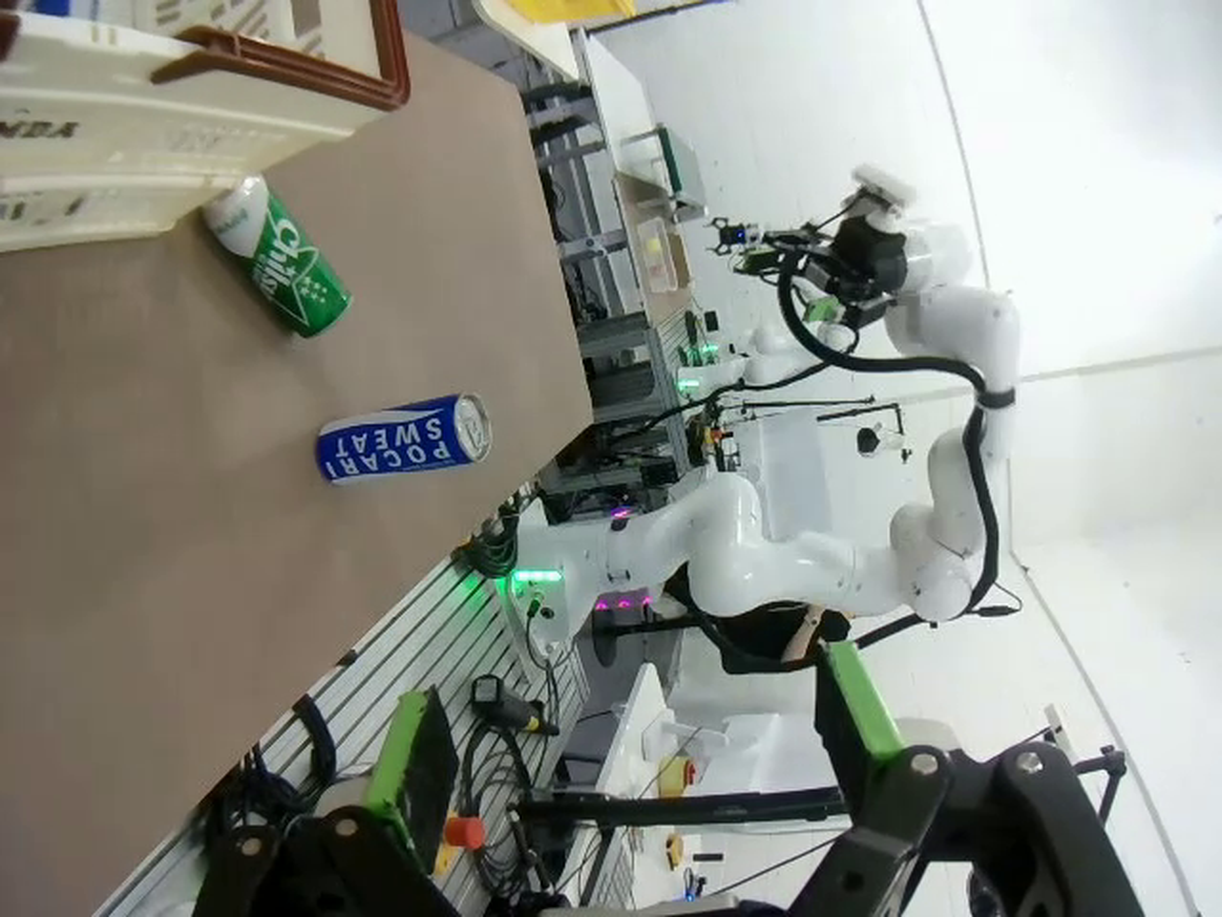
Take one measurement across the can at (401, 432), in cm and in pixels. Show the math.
Real size ≈ 5.1 cm
Endpoints: (397, 408), (408, 470)
Apparent size = √((408 - 397)² + (470 - 408)²) = 63 px
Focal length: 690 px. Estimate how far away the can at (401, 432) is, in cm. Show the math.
Depth = focal length · real size / apparent size = 690 · 5.1 / 63 = 55.9 cm
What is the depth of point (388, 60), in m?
0.32
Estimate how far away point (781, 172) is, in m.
3.38
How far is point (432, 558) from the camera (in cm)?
76.5
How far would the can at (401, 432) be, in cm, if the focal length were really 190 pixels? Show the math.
Depth = focal length · real size / apparent size = 190 · 5.1 / 63 = 15.4 cm
